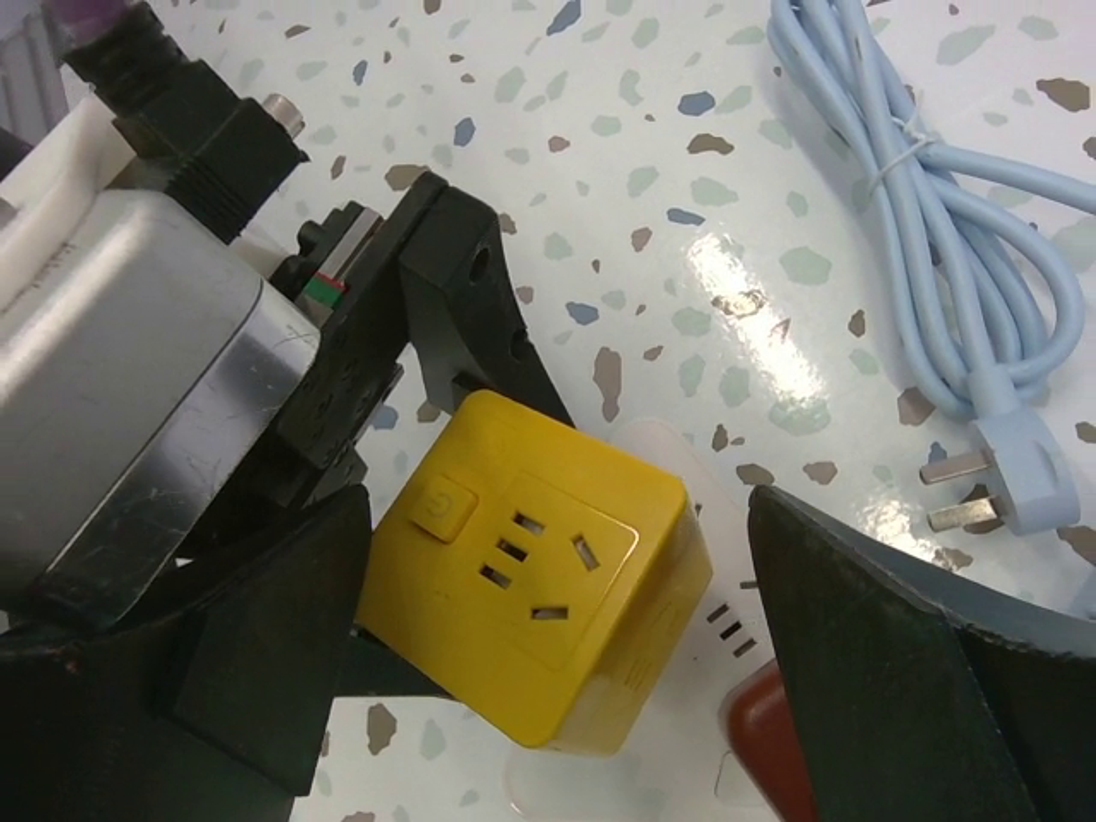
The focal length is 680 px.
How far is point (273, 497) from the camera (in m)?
0.15
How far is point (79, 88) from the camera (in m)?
0.46
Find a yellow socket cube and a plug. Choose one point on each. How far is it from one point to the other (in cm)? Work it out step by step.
Yellow socket cube: at (540, 574), depth ≈ 13.4 cm
Plug: at (1014, 488), depth ≈ 18.3 cm
Difference across the image ≈ 12.9 cm
Depth difference = 18.3 - 13.4 = 4.9 cm
Total distance = sqrt(difference across the image^2 + depth difference^2) = sqrt(12.9^2 + 4.9^2) = 13.8 cm
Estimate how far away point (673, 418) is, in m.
0.26
